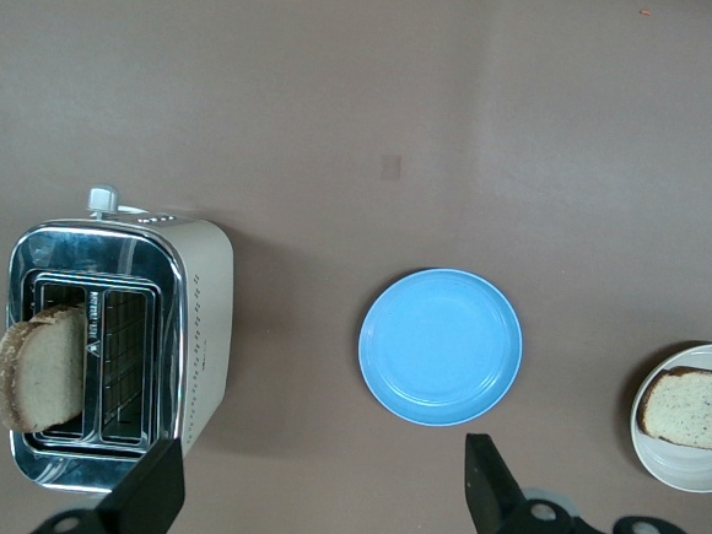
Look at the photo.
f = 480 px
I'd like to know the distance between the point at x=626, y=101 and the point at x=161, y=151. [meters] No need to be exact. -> Straight line: 0.56 meters.
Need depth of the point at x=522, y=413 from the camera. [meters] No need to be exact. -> It's about 0.61 meters away.
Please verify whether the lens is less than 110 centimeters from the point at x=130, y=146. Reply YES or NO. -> YES
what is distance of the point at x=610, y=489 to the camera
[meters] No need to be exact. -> Its depth is about 0.63 meters.
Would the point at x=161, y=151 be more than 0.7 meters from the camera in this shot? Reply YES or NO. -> NO
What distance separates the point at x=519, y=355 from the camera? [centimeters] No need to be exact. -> It's 58 centimeters away.
